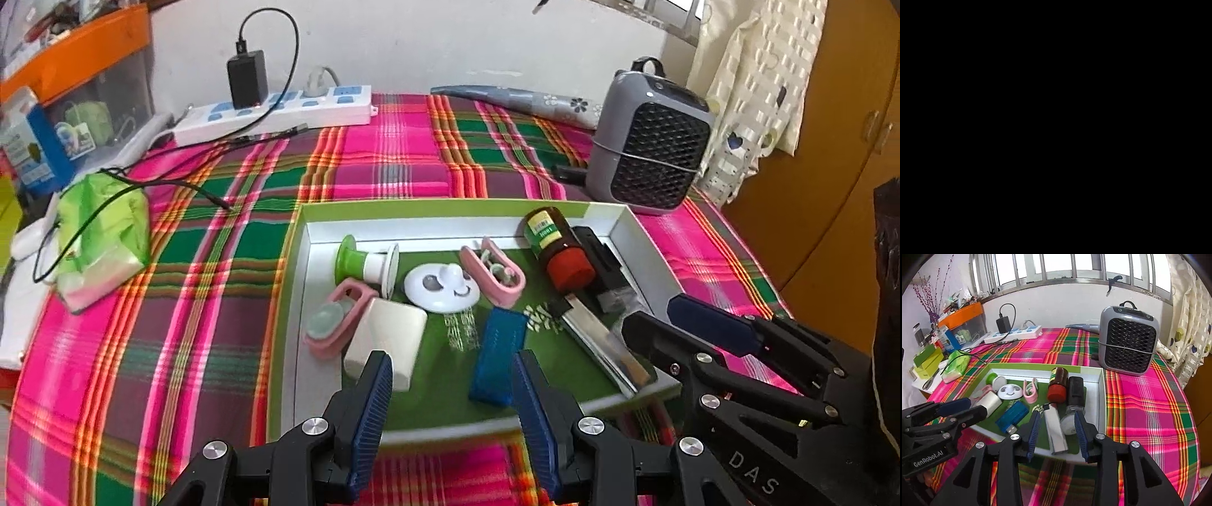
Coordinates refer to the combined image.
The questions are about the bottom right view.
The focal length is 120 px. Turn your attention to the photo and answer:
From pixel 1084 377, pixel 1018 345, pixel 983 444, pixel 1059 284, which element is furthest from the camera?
pixel 1059 284

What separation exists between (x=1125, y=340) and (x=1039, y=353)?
20.9 centimetres

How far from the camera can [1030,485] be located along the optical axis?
104 millimetres

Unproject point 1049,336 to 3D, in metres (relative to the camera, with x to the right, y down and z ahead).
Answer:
(-0.024, -0.162, 0.388)

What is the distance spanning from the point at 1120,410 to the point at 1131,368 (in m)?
0.09

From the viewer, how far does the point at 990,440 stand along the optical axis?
14.8 centimetres

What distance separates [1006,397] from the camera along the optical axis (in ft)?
0.60

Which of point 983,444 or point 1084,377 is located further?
point 1084,377

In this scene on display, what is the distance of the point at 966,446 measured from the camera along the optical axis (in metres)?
0.14

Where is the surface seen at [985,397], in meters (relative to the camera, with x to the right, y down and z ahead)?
(-0.125, 0.024, 0.185)

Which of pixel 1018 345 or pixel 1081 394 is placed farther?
pixel 1018 345

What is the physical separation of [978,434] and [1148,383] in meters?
0.34

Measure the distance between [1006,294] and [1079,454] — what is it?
70.2cm

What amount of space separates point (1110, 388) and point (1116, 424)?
2.79 inches

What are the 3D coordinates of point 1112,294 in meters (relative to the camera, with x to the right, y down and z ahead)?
(0.258, -0.411, 0.381)

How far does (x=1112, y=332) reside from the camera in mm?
173

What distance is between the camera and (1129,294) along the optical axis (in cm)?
35.5

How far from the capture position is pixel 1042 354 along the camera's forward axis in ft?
0.95

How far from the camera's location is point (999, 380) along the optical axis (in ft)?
0.67

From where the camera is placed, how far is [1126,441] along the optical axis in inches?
5.11

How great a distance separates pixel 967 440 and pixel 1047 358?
24.5 centimetres

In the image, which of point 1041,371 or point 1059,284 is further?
point 1059,284

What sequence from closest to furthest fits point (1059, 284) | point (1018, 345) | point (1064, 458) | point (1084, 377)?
point (1064, 458) → point (1084, 377) → point (1018, 345) → point (1059, 284)
